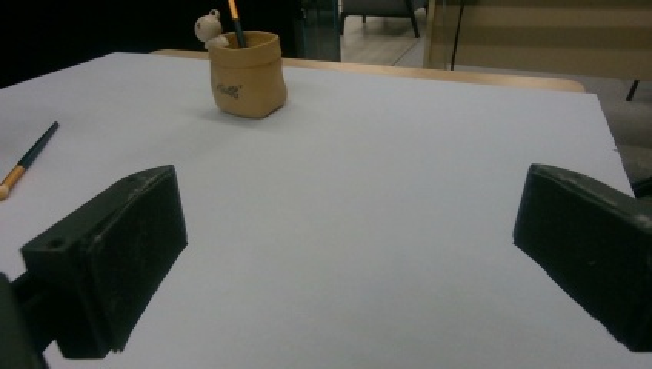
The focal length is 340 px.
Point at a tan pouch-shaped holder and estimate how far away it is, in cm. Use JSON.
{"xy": [248, 73], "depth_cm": 34.3}
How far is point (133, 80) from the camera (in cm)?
52.2
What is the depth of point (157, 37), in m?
1.428
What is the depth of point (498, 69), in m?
1.488
